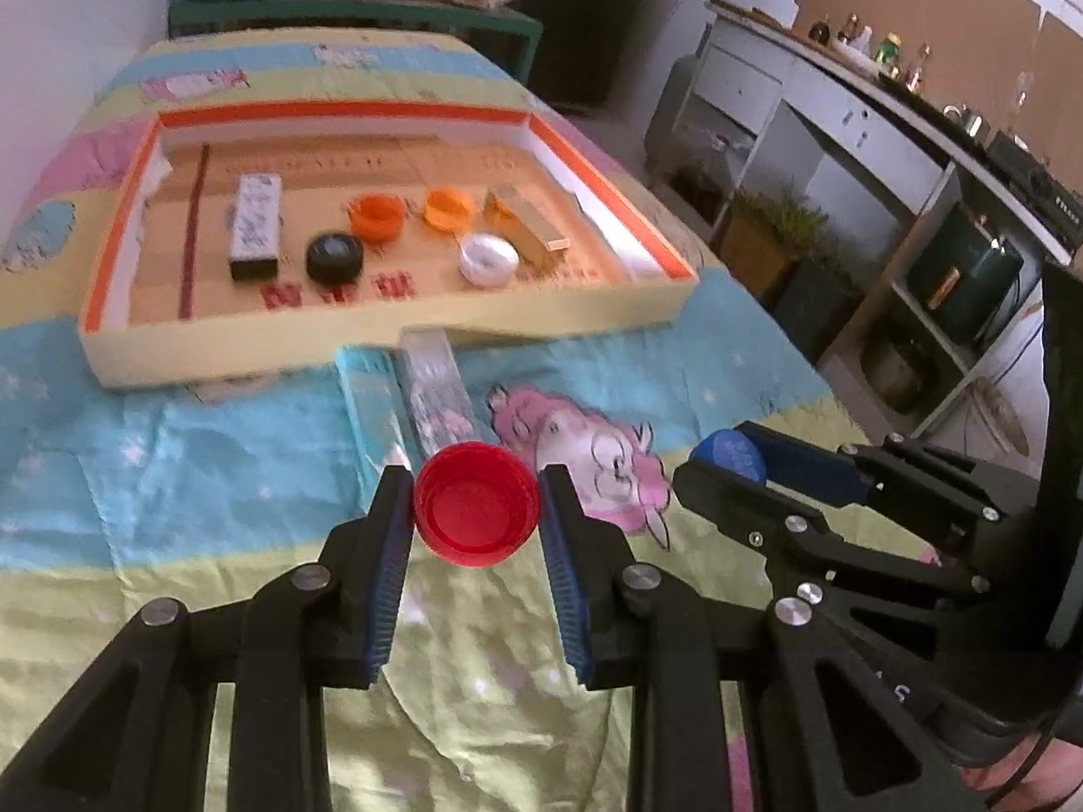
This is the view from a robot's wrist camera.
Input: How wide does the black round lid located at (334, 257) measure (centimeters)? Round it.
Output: It measures about 3 centimeters.
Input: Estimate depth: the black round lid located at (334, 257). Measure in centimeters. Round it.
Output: About 24 centimeters.
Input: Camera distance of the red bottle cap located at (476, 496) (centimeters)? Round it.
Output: The depth is 12 centimeters.
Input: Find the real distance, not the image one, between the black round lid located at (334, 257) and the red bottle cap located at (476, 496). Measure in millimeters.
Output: Around 155 millimeters.
